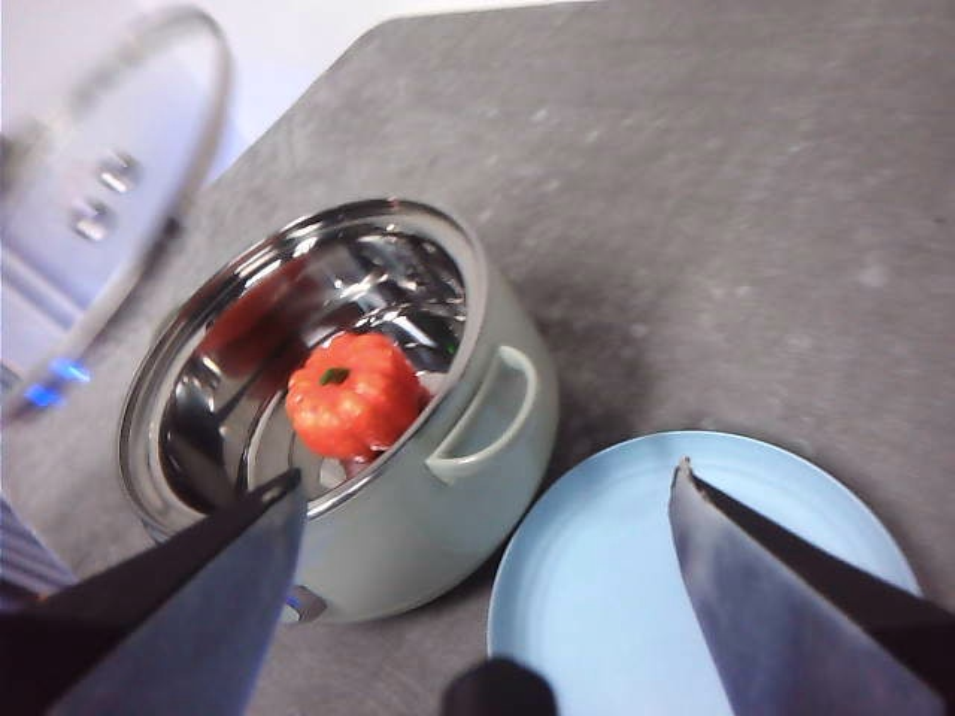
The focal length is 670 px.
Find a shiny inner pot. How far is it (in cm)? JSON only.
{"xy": [360, 276], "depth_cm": 46.4}
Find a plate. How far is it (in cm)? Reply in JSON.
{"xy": [591, 607], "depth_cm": 36.3}
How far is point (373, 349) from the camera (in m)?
0.40
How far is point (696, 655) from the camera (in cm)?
33.0
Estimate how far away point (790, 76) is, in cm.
55.2
